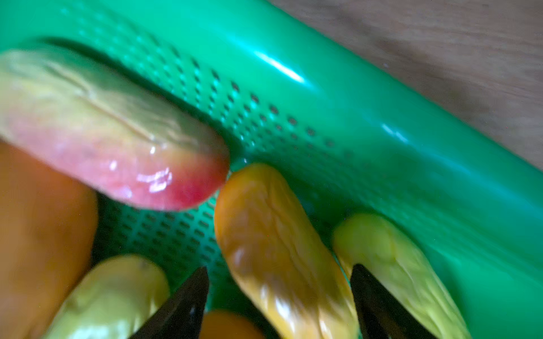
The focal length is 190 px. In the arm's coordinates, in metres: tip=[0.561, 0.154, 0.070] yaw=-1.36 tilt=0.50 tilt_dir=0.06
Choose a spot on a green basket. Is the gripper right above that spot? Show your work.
Green basket: pixel (304, 110)
Going straight down, the gripper lands at: (275, 276)
Error right in the picture ≈ 0.008 m
Error up in the picture ≈ 0.070 m
Picture right, in the arm's axes = (cos(yaw), sin(yaw)) = (cos(-1.36), sin(-1.36)) = (0.209, -0.978)
Picture up, in the arm's axes = (-sin(yaw), cos(yaw)) = (0.978, 0.209)
Move = error right * picture right + error up * picture up = 0.008 * (0.209, -0.978) + 0.070 * (0.978, 0.209) = (0.070, 0.007) m
Target = tip + move = (0.561, 0.154) + (0.070, 0.007) = (0.631, 0.161) m
Length of the move = sqrt(0.070^2 + 0.007^2) = 0.070 m
Lined up (within 0.02 m)? 0.070 >= 0.02, so no
